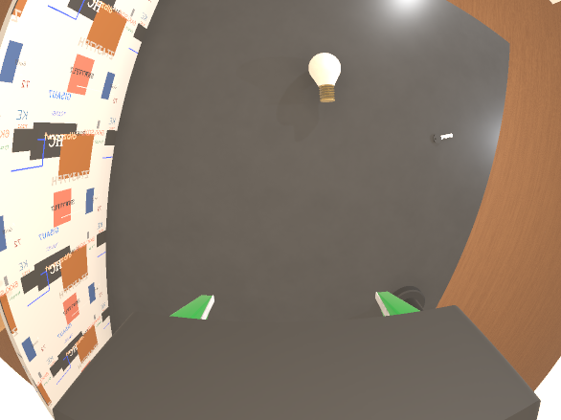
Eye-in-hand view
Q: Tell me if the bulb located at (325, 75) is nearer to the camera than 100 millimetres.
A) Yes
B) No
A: B
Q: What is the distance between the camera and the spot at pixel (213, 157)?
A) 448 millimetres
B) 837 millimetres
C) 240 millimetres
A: A
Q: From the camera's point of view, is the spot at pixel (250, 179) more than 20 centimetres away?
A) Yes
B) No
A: A
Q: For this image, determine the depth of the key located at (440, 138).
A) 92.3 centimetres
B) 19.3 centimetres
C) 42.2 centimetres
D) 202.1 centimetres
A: C
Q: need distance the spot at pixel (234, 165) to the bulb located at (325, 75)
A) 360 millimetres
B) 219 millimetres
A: B
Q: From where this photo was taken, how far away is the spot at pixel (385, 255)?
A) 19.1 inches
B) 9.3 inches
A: A
